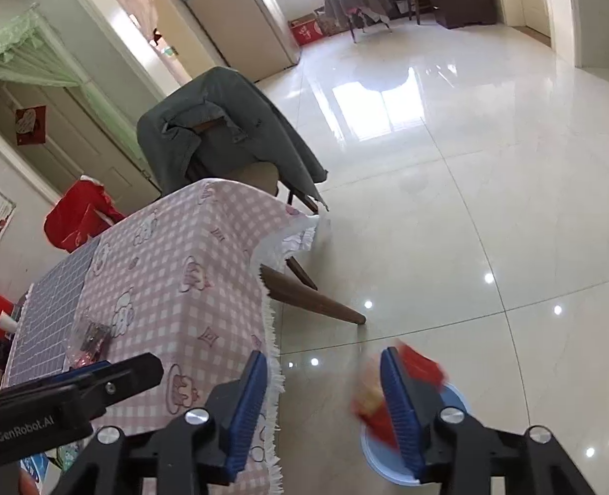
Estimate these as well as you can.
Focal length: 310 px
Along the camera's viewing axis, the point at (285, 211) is 0.582 meters out.
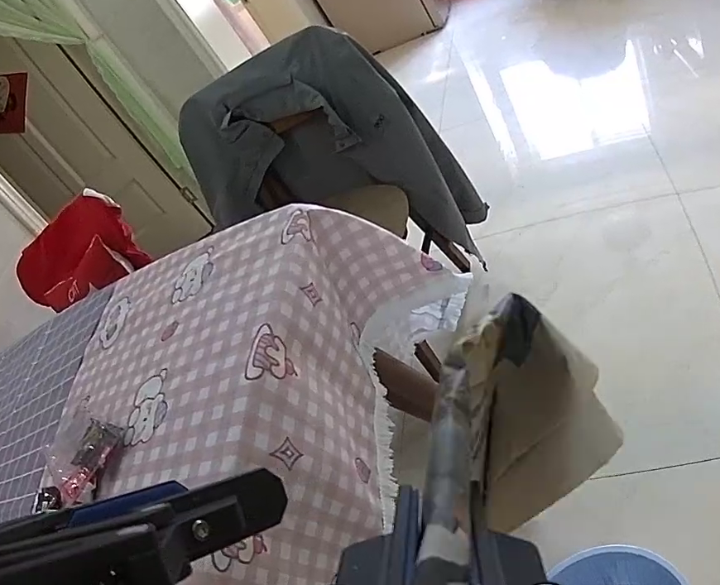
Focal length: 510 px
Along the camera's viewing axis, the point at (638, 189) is 1.300 meters out.
